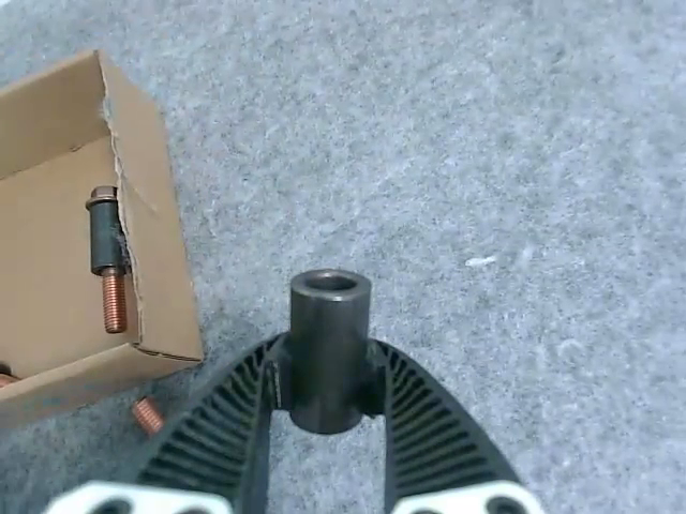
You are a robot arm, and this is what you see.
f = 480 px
I need the width of the dark sleeve. Report lengths in metres. 0.018
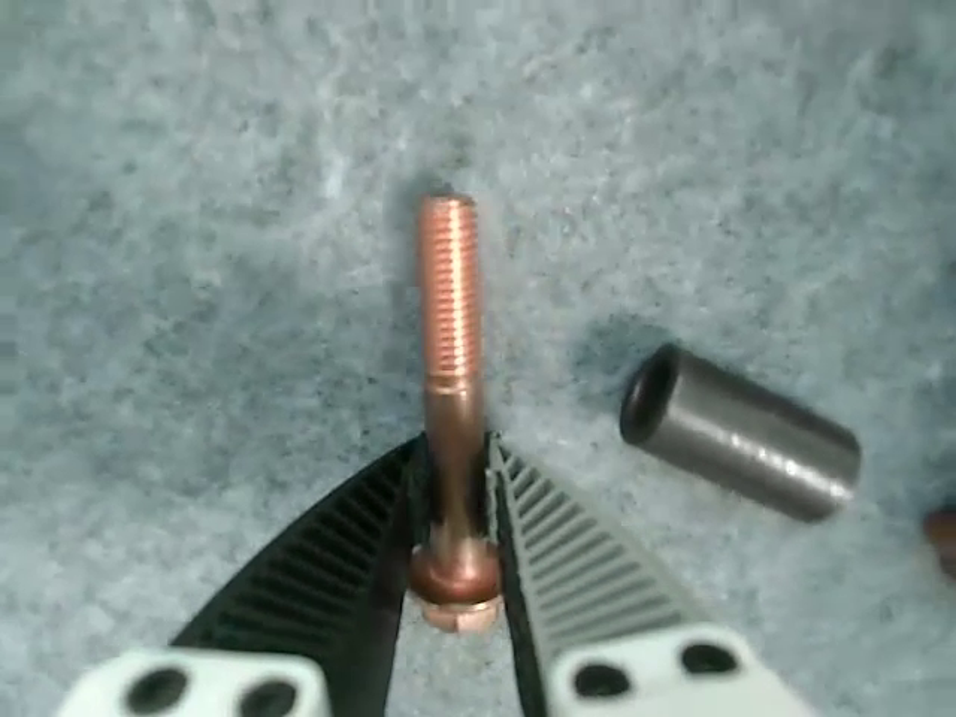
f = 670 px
I need the width of the black sleeve. Report lengths in metres. 0.017
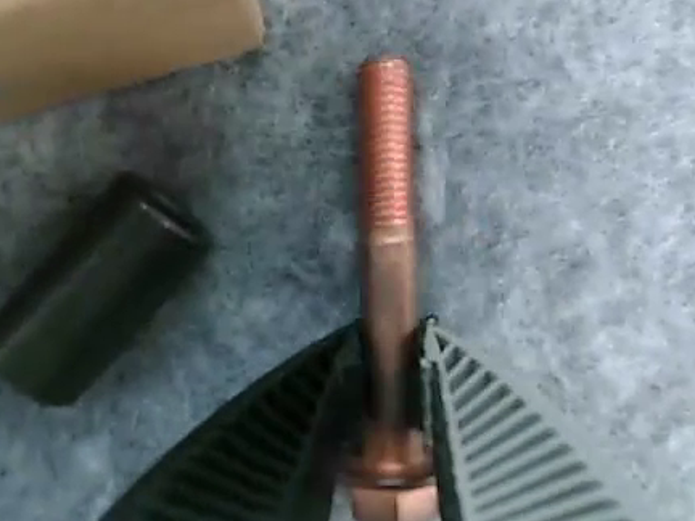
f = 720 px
I need the width of the loose black sleeve. Report lengths in metres. 0.018
